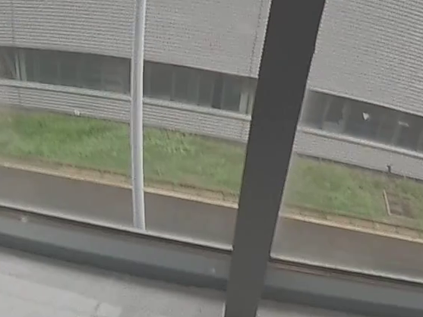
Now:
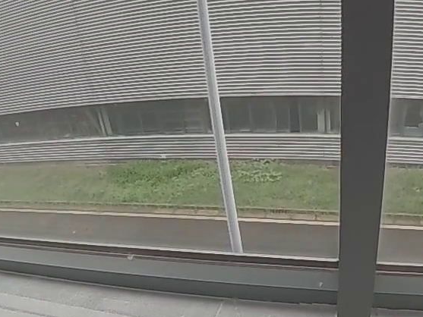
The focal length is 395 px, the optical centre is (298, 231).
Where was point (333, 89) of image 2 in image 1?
[255, 72]
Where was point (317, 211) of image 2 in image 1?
[225, 192]
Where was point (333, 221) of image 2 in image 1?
[235, 206]
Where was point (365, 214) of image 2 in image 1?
[264, 205]
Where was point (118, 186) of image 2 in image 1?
[22, 136]
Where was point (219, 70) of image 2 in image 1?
[147, 31]
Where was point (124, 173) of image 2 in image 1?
[31, 124]
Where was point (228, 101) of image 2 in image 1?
[152, 65]
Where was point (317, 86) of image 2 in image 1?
[244, 66]
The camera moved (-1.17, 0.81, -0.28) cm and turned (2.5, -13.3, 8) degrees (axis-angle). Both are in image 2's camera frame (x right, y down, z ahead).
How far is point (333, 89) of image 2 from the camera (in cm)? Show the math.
In image 1: (255, 72)
Lens distortion: too large to triangulate
Depth by eye ~ 67.7 cm
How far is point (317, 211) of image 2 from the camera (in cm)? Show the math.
In image 1: (225, 192)
Lens distortion: small
Without the rotation = (225, 192) rotated by (-2.5, 13.3, -8) degrees = (314, 214)
Disparity in x = 314 - 317 = -3 px, too small to triangulate
Depth by eye ~ 82.8 cm
